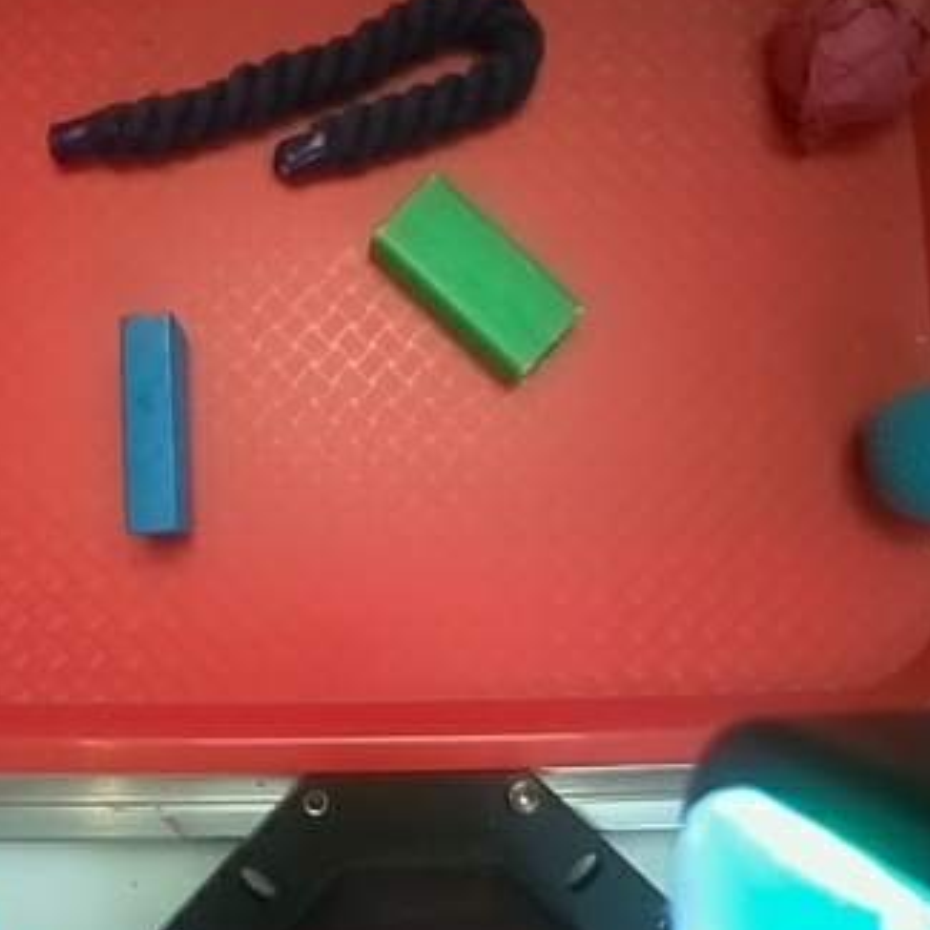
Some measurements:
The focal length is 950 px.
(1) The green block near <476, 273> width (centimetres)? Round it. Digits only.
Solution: 3
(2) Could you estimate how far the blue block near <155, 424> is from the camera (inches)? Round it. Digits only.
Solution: 11
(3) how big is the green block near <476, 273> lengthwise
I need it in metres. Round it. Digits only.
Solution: 0.06
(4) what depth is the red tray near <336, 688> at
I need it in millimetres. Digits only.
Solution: 284
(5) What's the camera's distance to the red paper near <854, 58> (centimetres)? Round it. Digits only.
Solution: 27
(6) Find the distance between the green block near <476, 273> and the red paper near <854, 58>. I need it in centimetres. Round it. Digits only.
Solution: 13
